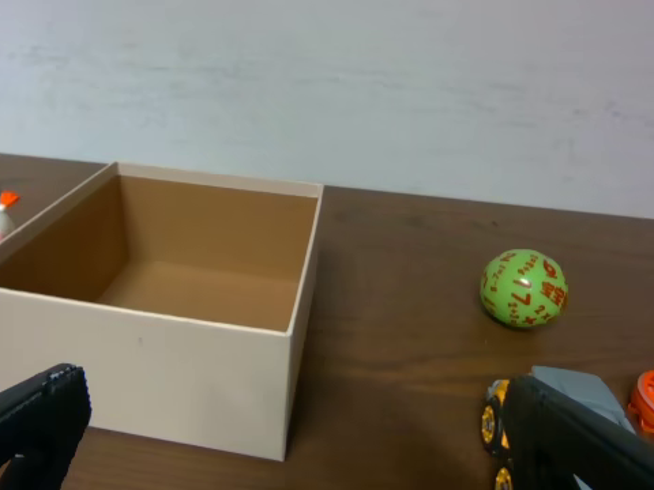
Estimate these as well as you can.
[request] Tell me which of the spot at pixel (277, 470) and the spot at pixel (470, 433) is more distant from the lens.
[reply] the spot at pixel (470, 433)
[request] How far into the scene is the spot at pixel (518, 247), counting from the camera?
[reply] about 51.4 cm
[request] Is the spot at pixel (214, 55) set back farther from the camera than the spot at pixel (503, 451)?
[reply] yes
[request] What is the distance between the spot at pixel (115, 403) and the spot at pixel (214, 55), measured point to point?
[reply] about 42.8 cm
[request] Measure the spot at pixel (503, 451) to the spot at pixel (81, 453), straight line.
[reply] about 25.0 cm
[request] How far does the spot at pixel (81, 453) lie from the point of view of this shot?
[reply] about 24.6 cm
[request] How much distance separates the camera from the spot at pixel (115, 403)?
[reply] about 24.4 cm
